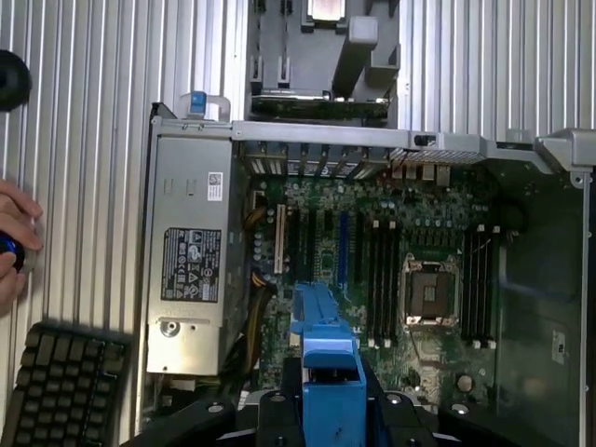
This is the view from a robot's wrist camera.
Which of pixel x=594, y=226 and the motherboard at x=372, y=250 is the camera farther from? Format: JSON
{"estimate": "motherboard at x=372, y=250"}

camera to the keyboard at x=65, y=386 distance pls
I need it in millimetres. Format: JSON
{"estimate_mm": 443}

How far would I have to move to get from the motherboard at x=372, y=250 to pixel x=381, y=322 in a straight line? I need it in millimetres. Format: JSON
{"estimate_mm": 92}

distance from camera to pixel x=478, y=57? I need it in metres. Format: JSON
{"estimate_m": 0.505}

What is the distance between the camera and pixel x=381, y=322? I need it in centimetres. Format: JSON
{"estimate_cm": 46.9}

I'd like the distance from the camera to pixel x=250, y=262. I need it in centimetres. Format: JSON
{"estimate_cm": 46.2}

